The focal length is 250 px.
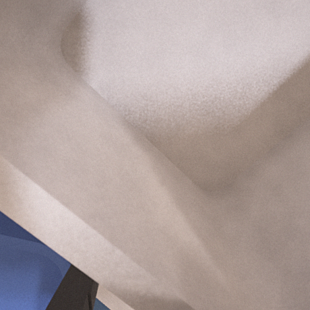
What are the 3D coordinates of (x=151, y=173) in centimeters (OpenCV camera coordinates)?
(-0.1, 0.6, 8.2)

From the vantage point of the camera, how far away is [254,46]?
10.4 cm

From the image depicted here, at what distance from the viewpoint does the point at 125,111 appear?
0.365 ft

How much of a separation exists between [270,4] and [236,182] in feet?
0.24

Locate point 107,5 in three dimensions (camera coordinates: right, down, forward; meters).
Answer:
(-0.019, -0.059, 0.098)

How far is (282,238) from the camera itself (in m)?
0.08

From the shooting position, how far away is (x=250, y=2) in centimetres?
9.9

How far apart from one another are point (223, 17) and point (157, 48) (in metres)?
0.03

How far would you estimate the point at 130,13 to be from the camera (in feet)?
0.33

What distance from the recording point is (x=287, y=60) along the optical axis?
0.10 meters

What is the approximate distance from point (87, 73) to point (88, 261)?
85 millimetres

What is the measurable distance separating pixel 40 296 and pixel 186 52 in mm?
154

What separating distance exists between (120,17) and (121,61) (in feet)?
0.05

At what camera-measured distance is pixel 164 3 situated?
0.10 m

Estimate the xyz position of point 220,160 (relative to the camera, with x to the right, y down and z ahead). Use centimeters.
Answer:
(3.1, 0.2, 11.9)

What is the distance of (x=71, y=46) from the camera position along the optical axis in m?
0.10

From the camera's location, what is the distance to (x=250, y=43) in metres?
0.10

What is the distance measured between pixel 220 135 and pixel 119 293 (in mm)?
87
